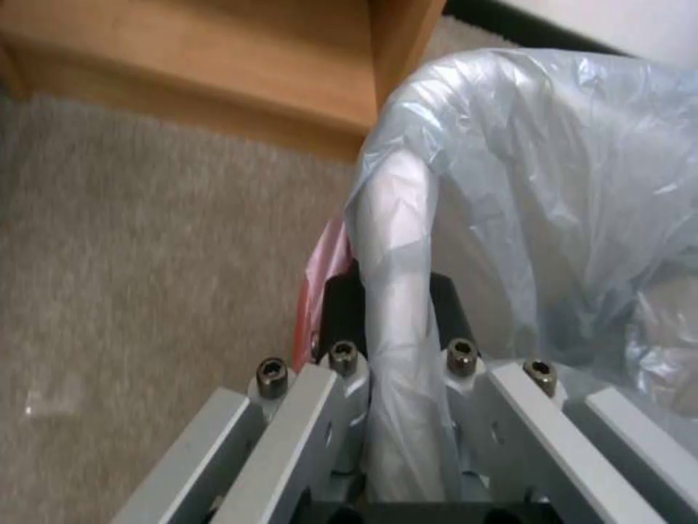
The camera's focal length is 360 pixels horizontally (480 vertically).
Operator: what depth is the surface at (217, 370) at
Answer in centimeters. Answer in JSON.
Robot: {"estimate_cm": 35.3}
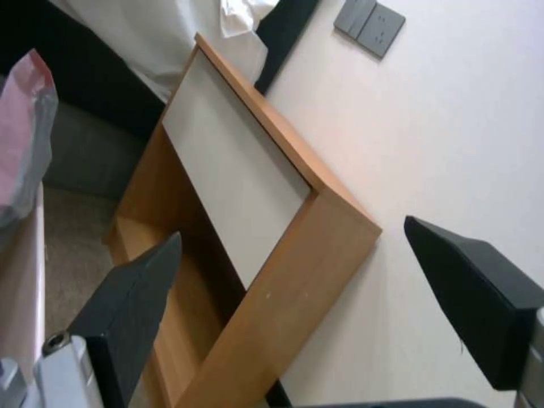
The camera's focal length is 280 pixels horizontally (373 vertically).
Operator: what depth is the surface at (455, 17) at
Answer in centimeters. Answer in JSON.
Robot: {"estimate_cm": 59.6}
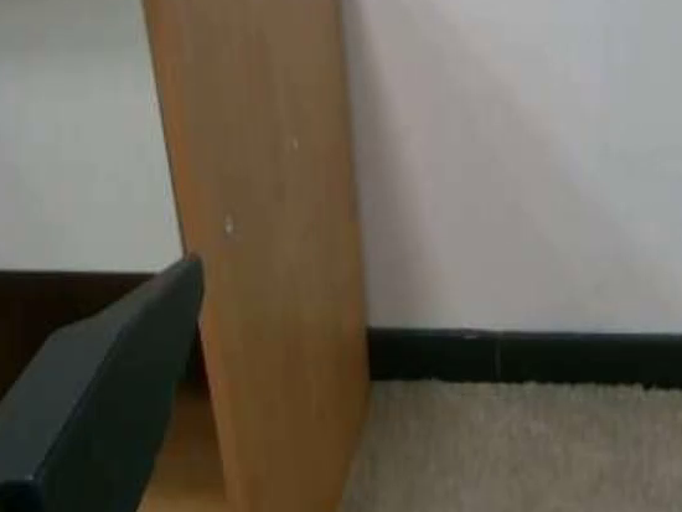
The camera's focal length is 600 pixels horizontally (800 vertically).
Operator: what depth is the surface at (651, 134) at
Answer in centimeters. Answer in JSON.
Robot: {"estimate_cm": 56.1}
